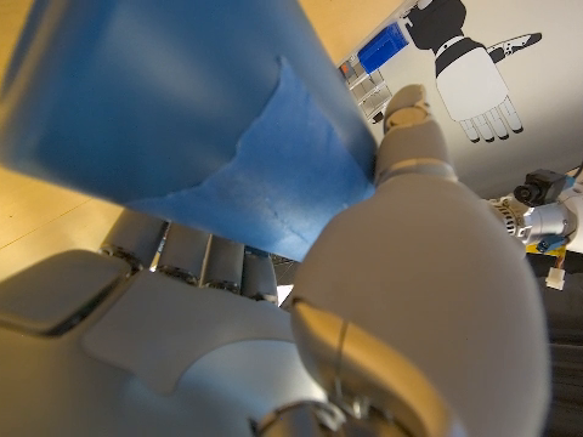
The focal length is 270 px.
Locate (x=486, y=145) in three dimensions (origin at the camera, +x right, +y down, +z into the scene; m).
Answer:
(2.415, -0.848, 3.632)

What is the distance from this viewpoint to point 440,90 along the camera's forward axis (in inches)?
139.23

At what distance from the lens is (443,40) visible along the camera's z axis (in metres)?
3.246

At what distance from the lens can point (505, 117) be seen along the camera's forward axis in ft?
11.017

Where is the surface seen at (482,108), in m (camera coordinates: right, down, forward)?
(2.228, -1.194, 3.420)

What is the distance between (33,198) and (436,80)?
410.9 centimetres

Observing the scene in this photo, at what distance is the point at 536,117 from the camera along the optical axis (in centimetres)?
322.0

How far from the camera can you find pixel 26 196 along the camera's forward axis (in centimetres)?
30.7

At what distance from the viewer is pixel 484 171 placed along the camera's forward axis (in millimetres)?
3817

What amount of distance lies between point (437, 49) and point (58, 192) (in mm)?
3995

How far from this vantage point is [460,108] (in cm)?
353.7

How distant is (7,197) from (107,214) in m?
0.390

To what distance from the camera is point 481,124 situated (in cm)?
352.5

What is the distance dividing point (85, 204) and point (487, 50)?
3934mm

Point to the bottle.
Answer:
[165,111]
